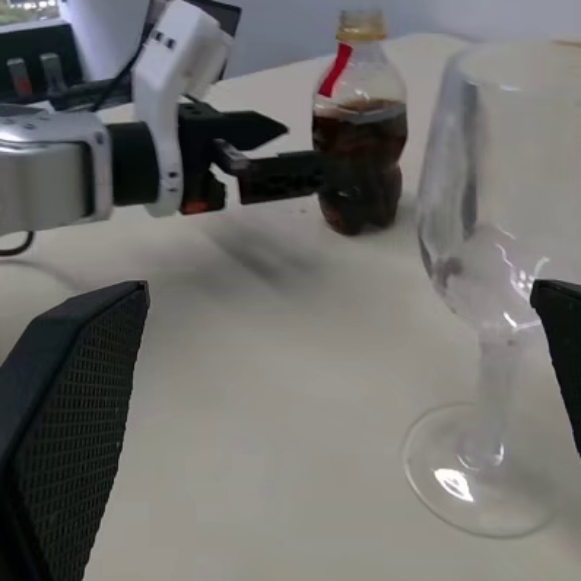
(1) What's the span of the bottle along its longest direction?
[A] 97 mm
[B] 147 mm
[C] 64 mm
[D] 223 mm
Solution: B
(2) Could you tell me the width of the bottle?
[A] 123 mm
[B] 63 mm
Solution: B
